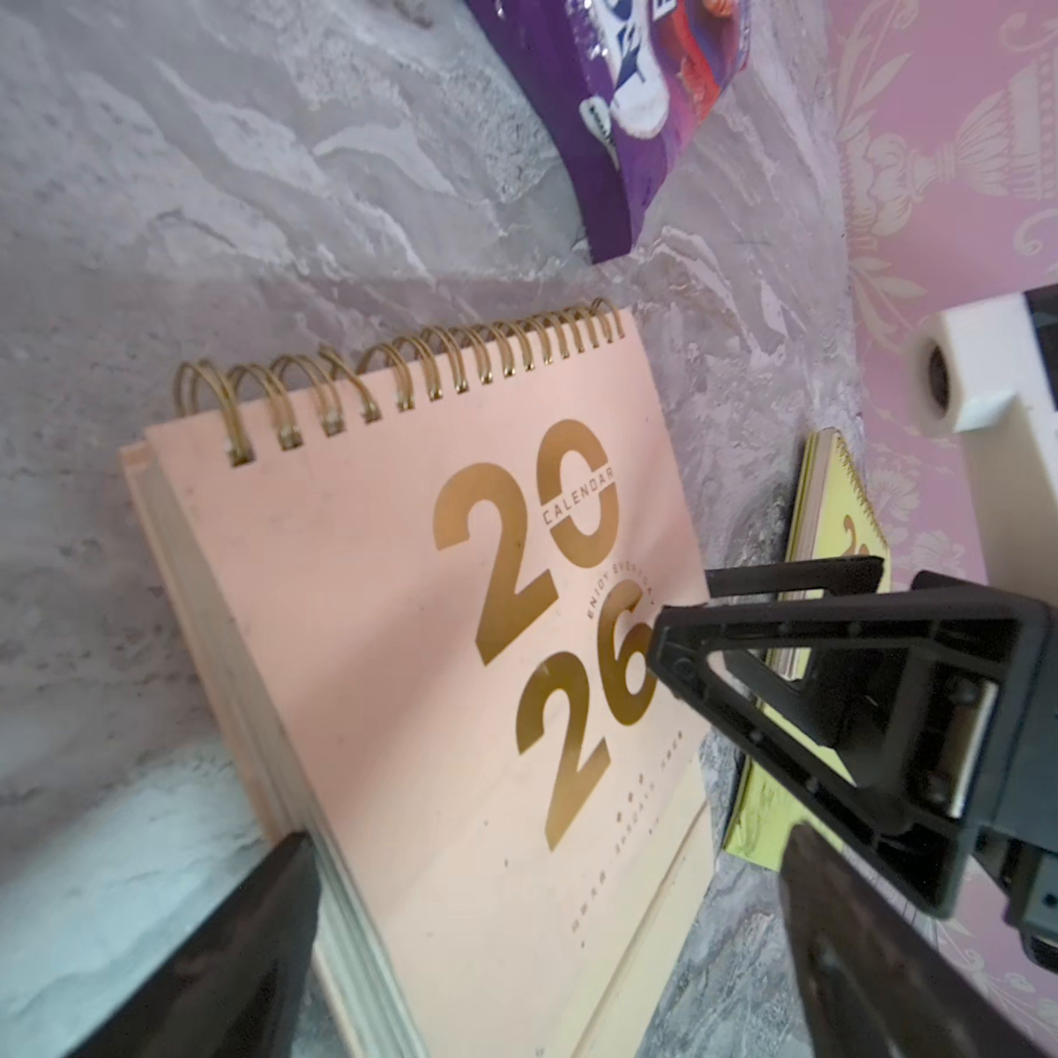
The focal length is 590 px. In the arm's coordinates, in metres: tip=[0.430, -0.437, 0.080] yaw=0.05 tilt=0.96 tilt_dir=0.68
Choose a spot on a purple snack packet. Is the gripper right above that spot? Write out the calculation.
Purple snack packet: pixel (622, 68)
Where the gripper would land: (453, 809)
Offset right in the image ≈ 0.066 m
Offset up in the image ≈ 0.175 m
Image right, in the arm's axes = (cos(yaw), sin(yaw)) = (cos(0.05), sin(0.05)) = (0.999, 0.050)
Image up, in the arm's axes = (-sin(yaw), cos(yaw)) = (-0.050, 0.999)
Move = offset right · image right + offset up · image up = 0.066 · (0.999, 0.050) + 0.175 · (-0.050, 0.999) = (0.057, 0.178) m
Target = tip + move = (0.430, -0.437) + (0.057, 0.178) = (0.487, -0.259) m
Distance to move = √(0.057² + 0.178²) = 0.187 m
Lined up (within 0.02 m)? 0.187 ≥ 0.02, so no
